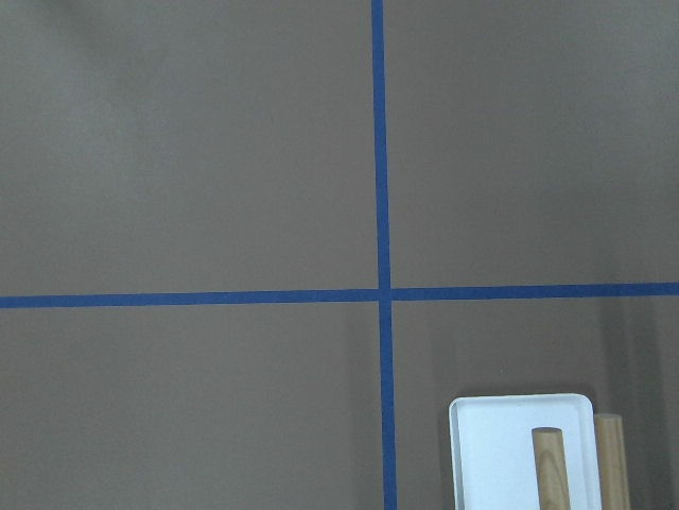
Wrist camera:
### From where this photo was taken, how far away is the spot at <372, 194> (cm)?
About 41.3 cm.

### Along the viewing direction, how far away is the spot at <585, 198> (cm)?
About 39.8 cm.

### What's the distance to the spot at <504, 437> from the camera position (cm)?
About 37.8 cm.

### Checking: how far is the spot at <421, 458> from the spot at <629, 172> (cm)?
About 28.2 cm.

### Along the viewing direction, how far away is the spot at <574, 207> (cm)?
About 39.8 cm.

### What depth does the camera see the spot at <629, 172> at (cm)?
About 39.8 cm.

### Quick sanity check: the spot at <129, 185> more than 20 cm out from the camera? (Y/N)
Y.

